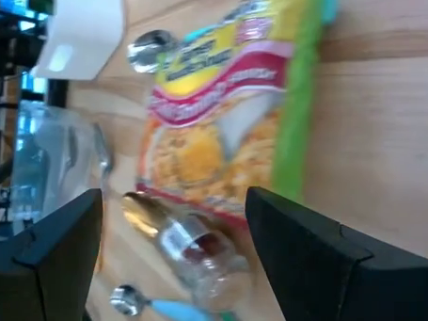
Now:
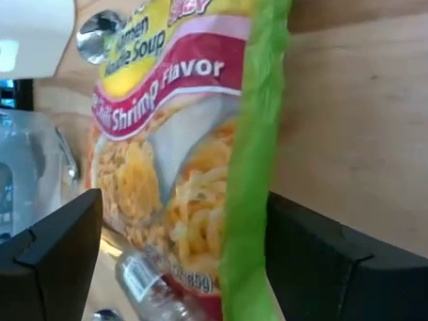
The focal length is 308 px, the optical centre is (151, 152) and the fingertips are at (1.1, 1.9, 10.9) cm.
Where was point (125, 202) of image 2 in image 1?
[186, 172]
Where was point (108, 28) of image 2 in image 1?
[161, 44]
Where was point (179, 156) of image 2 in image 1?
[239, 132]
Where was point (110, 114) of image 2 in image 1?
[173, 109]
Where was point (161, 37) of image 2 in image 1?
[227, 53]
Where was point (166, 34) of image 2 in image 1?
[233, 51]
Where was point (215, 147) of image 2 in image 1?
[266, 125]
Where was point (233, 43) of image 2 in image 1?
[282, 59]
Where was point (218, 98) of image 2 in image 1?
[271, 93]
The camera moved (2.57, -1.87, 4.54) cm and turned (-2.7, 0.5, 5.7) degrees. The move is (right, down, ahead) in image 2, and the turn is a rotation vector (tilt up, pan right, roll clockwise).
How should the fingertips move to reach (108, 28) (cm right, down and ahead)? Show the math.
Same point in image 1: (161, 44)
Lens distortion: small
Corrected for the turn = (161, 44) rotated by (2.7, -0.5, -5.7) degrees = (147, 27)
Shift in x = 147 - 108 = 39 px
Pixels from centre = 147 - 151 = -4 px
Depth = (focal length * move right - pixels from centre * move ahead) / shift = (308 * 2.57 - (-4) * 4.54) / 39 = (791.56 - (-18.16)) / 39 = 809.72 / 39 = 20.8 cm
Right of the camera = (x - centre x) * depth / focal length = (108 - 151) * 20.8 / 308 = -2.9 cm
Down from the camera = (y - centre y) * depth / focal length = (28 - 152) * 20.8 / 308 = -8.4 cm
Offset = (right, down, depth) - fingertips = (-2.9, -8.4, 20.8) - (1.1, 1.9, 10.9) = (-4.0, -10.3, 9.9) cm
Between the fingers? no
